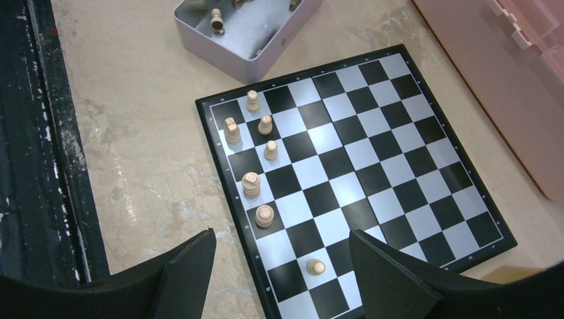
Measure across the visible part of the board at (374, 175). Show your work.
True size ≈ 28.1 cm
Endpoints: (234, 223), (461, 147)
Apparent size = √((461 - 234)² + (223 - 147)²) = 239 px
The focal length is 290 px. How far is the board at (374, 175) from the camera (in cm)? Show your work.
Distance from the camera = focal length × true size / apparent size = 290 × 28.1 / 239 = 34.1 cm
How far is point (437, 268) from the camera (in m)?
0.086
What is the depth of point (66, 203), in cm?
29.9
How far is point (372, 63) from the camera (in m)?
0.372
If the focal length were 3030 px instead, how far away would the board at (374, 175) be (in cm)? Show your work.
Distance from the camera = focal length × true size / apparent size = 3030 × 28.1 / 239 = 356.2 cm
